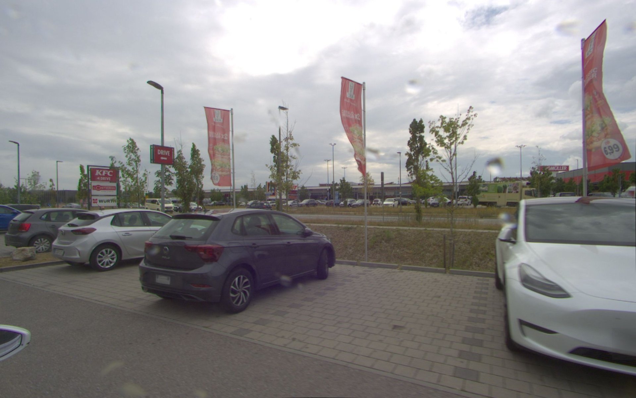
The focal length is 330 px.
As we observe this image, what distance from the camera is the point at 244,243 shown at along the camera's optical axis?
15.6 feet

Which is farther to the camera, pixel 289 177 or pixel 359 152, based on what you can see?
pixel 289 177

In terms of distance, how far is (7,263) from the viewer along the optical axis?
8.21 metres

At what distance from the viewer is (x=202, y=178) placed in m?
32.6

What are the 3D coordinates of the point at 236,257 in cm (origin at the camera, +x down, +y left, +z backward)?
(70, 115, -457)

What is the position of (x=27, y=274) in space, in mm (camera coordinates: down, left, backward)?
(1495, 6527, -7311)

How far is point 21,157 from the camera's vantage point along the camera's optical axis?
25.5 m

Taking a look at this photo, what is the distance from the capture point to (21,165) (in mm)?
25502

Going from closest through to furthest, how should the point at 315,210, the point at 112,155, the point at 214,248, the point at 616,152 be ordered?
the point at 214,248 < the point at 616,152 < the point at 112,155 < the point at 315,210

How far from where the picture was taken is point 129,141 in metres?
21.9

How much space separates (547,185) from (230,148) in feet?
127

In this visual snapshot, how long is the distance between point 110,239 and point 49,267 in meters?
1.83

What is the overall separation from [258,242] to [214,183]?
1264 centimetres

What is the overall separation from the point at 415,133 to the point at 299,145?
842cm

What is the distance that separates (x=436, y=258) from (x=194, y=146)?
87.3ft

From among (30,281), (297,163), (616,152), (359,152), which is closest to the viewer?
(30,281)

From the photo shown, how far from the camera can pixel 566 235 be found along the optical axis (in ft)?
16.5

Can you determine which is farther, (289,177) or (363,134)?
(289,177)

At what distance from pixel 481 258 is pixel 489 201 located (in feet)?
120

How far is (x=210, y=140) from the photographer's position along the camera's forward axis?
16.8 m

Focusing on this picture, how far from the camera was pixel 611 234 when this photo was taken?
4.57m

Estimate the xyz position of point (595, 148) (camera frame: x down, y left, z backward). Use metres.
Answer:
(-1.63, -8.33, -9.79)

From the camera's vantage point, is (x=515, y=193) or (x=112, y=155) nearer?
(x=112, y=155)
